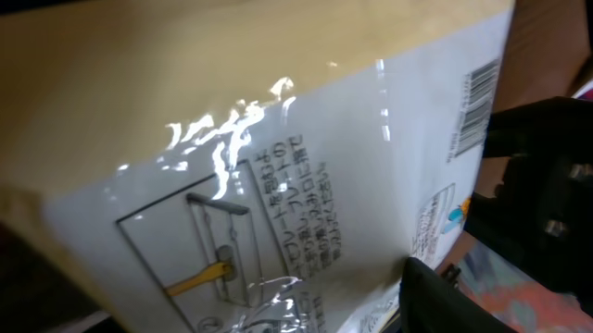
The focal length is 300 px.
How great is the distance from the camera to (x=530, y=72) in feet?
0.885

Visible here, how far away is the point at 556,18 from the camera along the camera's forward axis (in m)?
0.243

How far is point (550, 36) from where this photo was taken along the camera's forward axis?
257 millimetres

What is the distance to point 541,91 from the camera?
34.7 centimetres

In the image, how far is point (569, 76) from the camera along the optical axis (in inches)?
16.86

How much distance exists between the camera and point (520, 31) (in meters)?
0.201

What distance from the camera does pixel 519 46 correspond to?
0.215m

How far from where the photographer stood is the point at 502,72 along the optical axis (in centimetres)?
21.7

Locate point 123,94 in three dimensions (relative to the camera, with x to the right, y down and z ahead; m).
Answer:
(-0.030, -0.012, 0.051)

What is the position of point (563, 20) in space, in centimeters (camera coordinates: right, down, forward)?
(23.3, -12.9, 26.2)

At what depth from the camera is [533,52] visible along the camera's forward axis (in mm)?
245

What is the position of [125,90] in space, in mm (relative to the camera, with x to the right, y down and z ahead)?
(-29, -13, 51)
